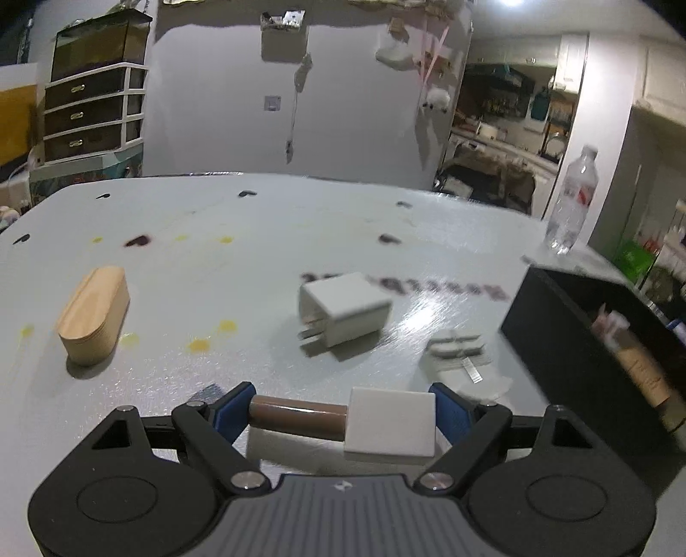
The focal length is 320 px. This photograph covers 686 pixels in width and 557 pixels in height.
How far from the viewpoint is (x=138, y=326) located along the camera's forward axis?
0.194 meters

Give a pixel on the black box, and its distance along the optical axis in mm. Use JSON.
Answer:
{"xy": [570, 343], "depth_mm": 180}

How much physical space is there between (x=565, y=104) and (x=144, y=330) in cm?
274.8

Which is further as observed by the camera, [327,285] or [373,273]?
[373,273]

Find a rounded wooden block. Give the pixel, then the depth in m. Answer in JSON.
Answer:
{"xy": [94, 315], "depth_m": 0.160}

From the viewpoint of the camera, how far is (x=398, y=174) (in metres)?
1.127

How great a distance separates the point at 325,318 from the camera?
0.202 meters

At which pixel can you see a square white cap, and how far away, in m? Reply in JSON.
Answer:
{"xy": [391, 423], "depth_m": 0.120}

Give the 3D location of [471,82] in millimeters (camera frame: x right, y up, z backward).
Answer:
(1363, 2445, -2536)

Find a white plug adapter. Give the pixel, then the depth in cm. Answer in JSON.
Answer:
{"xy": [345, 309], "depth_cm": 20.4}

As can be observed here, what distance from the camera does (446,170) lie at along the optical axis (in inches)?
43.97

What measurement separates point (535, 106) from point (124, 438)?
3286 millimetres

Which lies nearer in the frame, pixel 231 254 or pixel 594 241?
pixel 231 254

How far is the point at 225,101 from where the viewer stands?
0.857 meters

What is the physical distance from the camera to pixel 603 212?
127.0 centimetres

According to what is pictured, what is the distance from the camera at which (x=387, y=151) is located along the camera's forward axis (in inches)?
41.94

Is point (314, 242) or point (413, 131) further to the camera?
point (413, 131)

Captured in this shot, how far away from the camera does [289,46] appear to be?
0.769 metres

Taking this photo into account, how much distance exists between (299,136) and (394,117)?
0.346 metres

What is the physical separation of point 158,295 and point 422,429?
0.215 meters

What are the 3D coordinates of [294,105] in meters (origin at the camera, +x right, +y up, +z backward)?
(-0.163, 0.703, -0.914)
